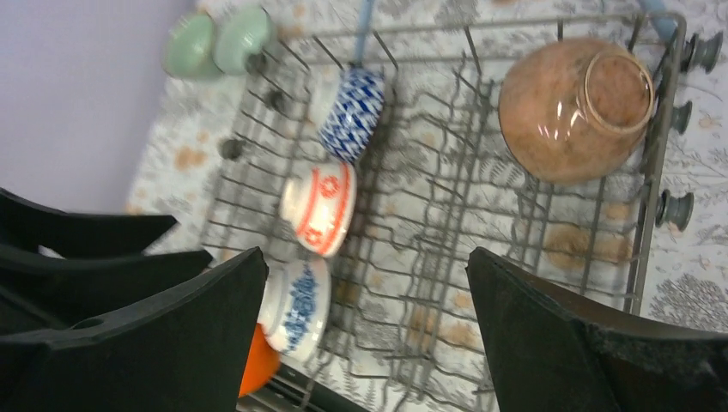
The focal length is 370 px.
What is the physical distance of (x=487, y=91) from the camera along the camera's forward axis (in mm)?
429

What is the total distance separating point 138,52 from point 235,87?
0.254 m

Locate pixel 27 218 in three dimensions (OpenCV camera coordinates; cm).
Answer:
(-24.2, 0.6, 26.1)

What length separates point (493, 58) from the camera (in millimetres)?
432

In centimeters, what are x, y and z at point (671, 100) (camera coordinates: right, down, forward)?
(22.6, -8.2, 27.3)

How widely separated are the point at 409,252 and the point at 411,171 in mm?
99

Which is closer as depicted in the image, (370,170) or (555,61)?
(555,61)

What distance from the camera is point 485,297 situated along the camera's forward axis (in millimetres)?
127

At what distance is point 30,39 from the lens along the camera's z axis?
1.893ft

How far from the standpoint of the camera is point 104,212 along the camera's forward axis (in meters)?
0.724

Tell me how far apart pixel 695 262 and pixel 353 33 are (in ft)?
1.585

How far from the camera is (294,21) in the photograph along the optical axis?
597mm

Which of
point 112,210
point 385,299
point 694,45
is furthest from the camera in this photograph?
point 112,210

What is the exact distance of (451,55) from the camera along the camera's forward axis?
1.513 ft

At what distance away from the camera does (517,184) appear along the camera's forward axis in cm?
39.6

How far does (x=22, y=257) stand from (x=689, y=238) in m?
0.477

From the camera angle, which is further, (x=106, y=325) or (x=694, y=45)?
(x=694, y=45)

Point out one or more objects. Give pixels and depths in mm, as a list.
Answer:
- pinkish-brown bowl (574, 106): 280 mm
